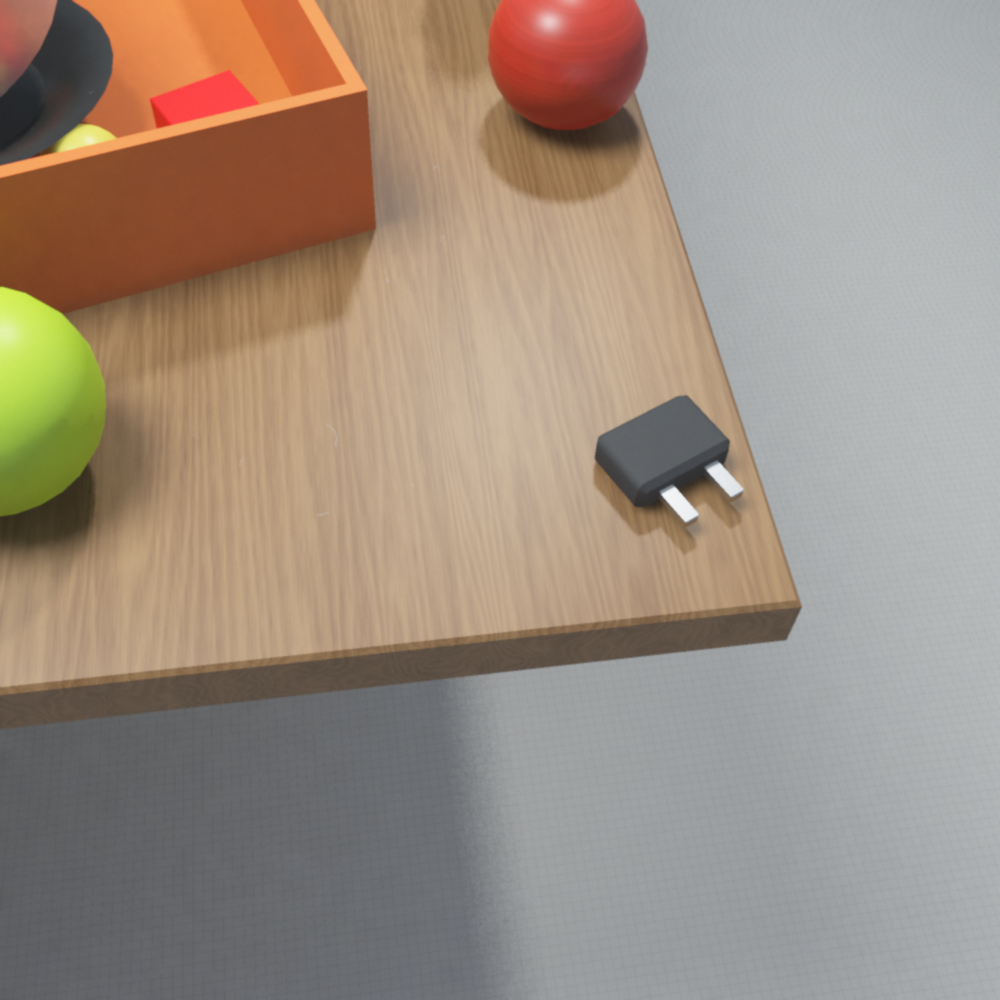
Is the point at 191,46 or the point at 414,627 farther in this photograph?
the point at 191,46

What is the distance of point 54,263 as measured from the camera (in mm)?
499

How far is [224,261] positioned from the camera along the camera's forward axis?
1.757 feet

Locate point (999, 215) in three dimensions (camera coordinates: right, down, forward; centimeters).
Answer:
(77.3, -44.0, 189.0)

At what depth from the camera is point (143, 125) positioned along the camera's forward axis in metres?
0.589

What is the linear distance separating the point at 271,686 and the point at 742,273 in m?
1.479

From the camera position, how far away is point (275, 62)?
0.617 metres

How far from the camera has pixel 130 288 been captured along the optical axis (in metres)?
0.526

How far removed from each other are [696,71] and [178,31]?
5.249 ft

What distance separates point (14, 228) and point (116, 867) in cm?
95.1

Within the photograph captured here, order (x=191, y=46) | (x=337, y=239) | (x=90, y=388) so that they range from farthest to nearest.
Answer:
(x=191, y=46), (x=337, y=239), (x=90, y=388)

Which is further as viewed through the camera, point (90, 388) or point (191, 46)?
point (191, 46)

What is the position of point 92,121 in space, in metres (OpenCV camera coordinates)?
(-0.197, -0.183, 0.589)

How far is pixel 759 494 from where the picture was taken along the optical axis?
479 millimetres

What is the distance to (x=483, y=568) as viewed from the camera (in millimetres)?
455

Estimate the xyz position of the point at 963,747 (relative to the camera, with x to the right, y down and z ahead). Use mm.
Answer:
(522, 279, 1377)

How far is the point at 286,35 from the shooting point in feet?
1.882

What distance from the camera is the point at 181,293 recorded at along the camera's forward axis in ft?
1.740

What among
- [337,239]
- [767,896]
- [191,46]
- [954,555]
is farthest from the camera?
[954,555]

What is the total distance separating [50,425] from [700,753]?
1062 millimetres

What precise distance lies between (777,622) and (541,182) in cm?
24.5

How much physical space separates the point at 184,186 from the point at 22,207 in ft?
0.206
